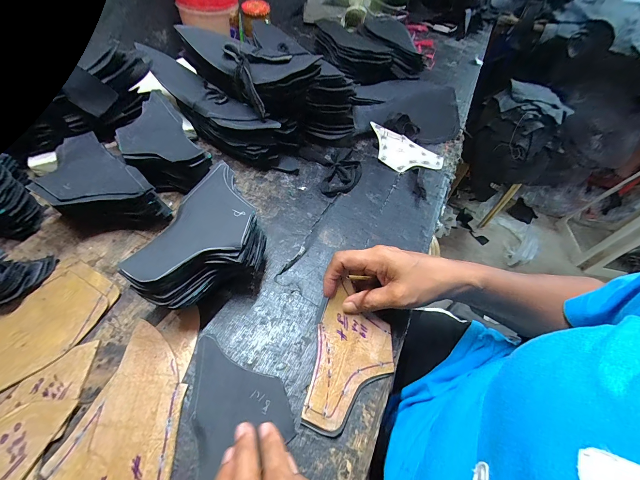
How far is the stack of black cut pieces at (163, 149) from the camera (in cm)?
37.5
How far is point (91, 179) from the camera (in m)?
0.30
